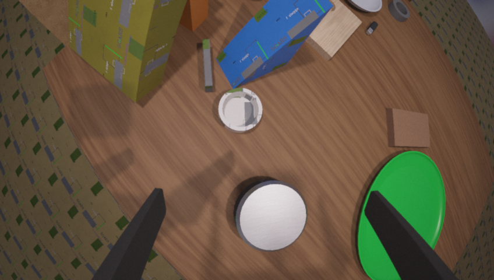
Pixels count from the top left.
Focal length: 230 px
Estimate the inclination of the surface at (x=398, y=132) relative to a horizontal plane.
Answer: around 0°
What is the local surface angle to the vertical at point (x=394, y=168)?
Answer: around 74°
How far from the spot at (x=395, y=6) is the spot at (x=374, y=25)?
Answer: around 102 mm
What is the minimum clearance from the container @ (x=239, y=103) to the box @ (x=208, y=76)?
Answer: around 17 mm
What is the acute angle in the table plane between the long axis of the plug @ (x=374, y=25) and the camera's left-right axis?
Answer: around 49°
